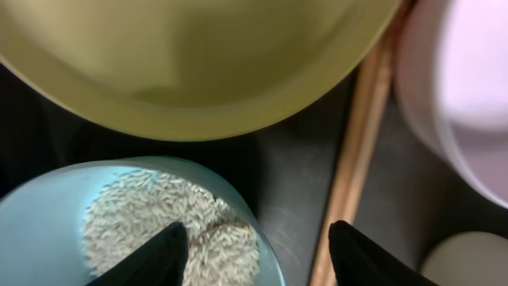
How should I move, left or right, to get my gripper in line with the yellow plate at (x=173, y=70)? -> Left
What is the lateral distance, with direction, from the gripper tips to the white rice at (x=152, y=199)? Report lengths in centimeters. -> 5.1 cm to the left
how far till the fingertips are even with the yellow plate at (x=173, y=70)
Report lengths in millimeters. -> Roughly 58 mm
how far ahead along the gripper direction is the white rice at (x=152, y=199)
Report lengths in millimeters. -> Roughly 33 mm
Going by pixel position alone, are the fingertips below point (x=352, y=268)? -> No
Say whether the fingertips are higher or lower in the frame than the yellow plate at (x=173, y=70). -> Lower
